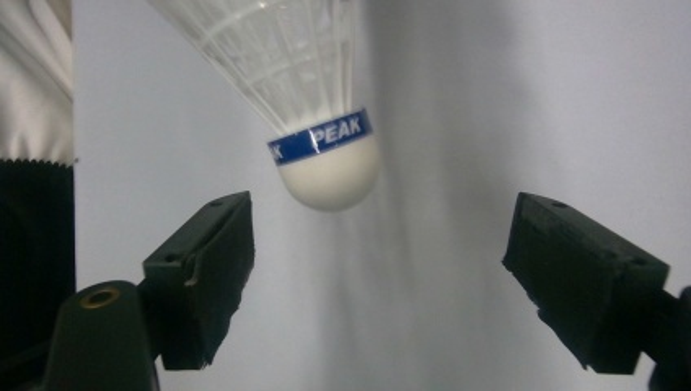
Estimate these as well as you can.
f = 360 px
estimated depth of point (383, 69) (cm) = 20.1
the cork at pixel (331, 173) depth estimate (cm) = 8.1
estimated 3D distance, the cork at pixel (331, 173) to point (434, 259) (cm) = 12.5
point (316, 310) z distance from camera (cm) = 18.0
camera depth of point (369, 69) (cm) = 20.1
